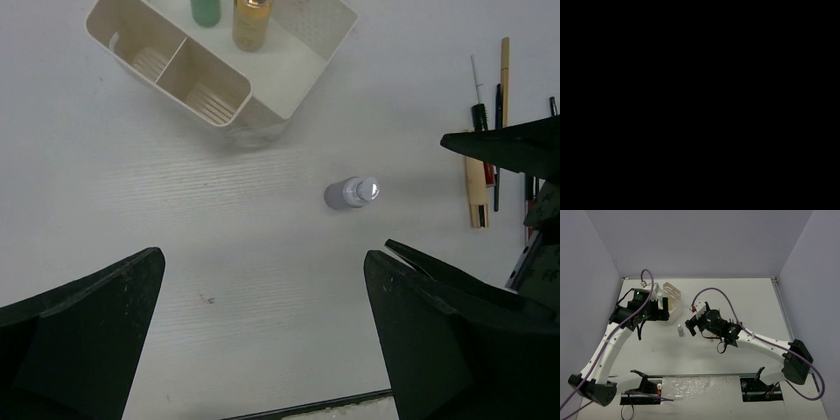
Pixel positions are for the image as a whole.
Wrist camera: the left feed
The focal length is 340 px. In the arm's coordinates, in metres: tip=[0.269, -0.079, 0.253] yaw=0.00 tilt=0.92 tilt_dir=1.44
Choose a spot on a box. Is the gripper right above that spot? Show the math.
Box: at (188, 84)
Going straight down, the gripper lands at: (235, 236)
Offset right in the image ≈ -0.048 m
Offset up in the image ≈ 0.144 m
Image right, in the arm's axes = (cos(yaw), sin(yaw)) = (cos(0.00), sin(0.00)) = (1.000, 0.000)
Image up, in the arm's axes = (-sin(yaw), cos(yaw)) = (0.000, 1.000)
Move = offset right × image right + offset up × image up = -0.048 × (1.000, 0.000) + 0.144 × (0.000, 1.000) = (-0.048, 0.144) m
Target = tip + move = (0.269, -0.079) + (-0.048, 0.144) = (0.221, 0.065) m
Length of the move = √((-0.048)² + 0.144²) = 0.152 m
Lined up (within 0.02 m)? 0.152 ≥ 0.02, so no
